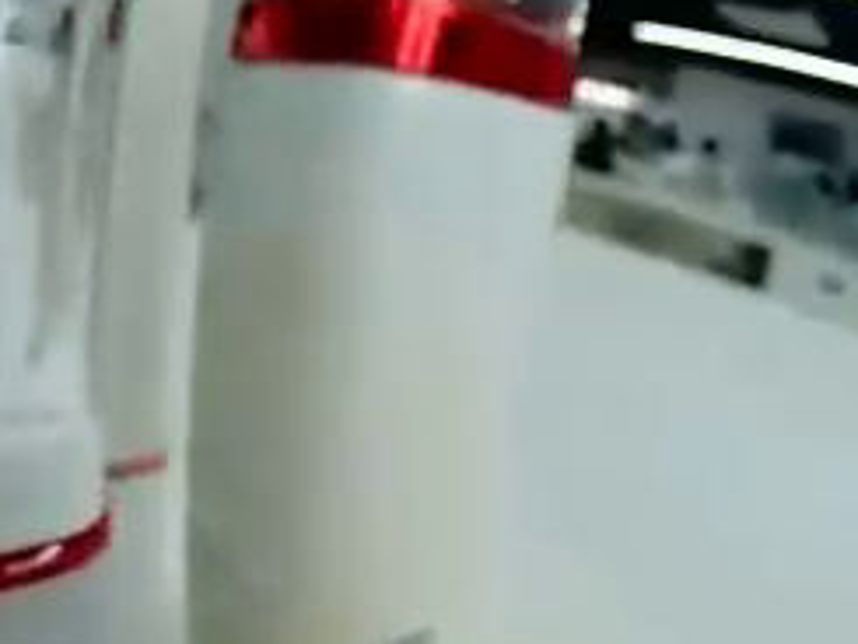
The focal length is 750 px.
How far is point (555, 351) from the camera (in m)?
0.421
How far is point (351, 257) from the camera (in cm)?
8.4
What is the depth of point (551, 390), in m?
0.354
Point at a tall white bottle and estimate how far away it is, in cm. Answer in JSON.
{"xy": [383, 176], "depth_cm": 8.1}
